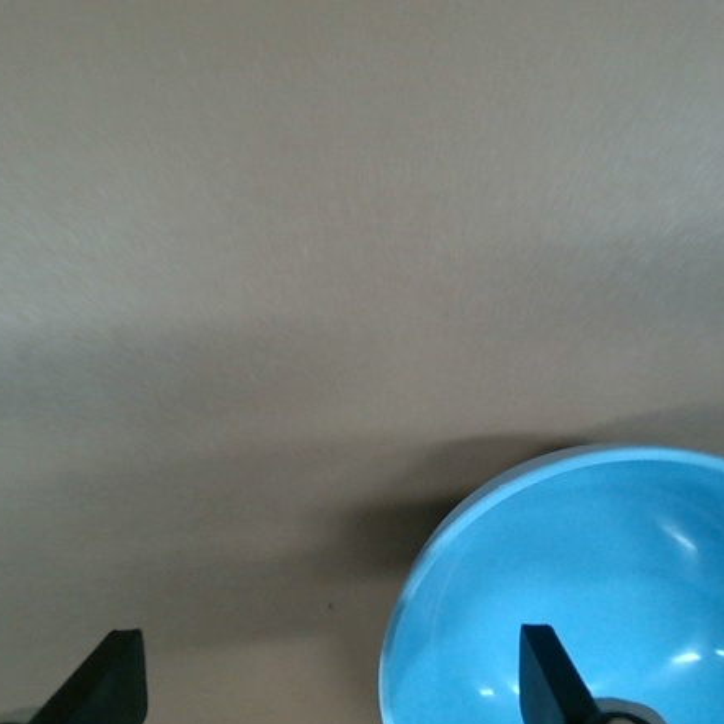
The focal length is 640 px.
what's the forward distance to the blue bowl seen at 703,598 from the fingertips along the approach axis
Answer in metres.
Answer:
The blue bowl seen at 703,598 is 0.049 metres ahead.
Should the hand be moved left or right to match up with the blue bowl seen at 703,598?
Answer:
Right, no doubt.
